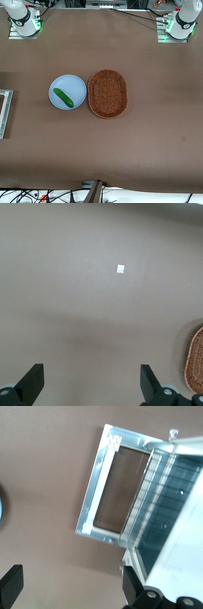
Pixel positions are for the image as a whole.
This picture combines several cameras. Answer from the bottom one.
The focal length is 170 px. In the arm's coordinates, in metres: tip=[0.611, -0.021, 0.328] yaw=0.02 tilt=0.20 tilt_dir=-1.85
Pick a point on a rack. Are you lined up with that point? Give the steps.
Rack: at (164, 498)
Going straight down, the gripper lands at: (90, 490)
Offset right in the picture ≈ 0.187 m
Offset up in the picture ≈ -0.018 m
Picture right, in the arm's axes = (cos(yaw), sin(yaw)) = (cos(0.02), sin(0.02)) = (1.000, 0.020)
Picture up, in the arm's axes = (-sin(yaw), cos(yaw)) = (-0.020, 1.000)
Move = offset right × picture right + offset up × picture up = 0.187 × (1.000, 0.020) + (-0.018) × (-0.020, 1.000) = (0.187, -0.014) m
Target = tip + move = (0.611, -0.021) + (0.187, -0.014) = (0.798, -0.035) m
Distance to move = √(0.187² + (-0.014)²) = 0.188 m
Lined up (within 0.02 m)? 0.188 ≥ 0.02, so no
